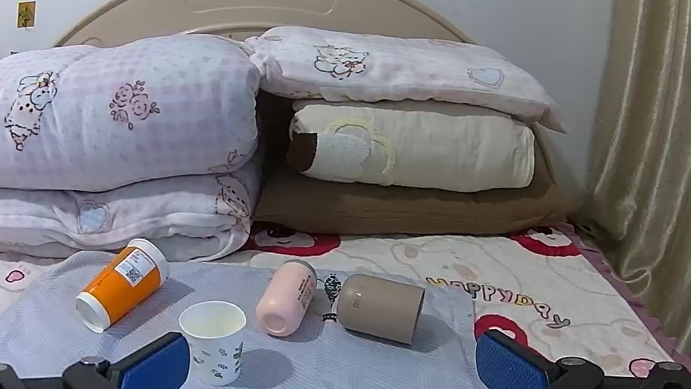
To switch this shot from landscape to portrait, suppose you rotate it a quarter turn to the right, clockwise. Would the pink cup near column 285, row 305 then sit below or above the white lid near column 152, row 256?
below
After turning the printed photo 180 degrees, which side of the white lid near column 152, row 256 is the taupe cup near column 381, row 307 on, left or right?
left
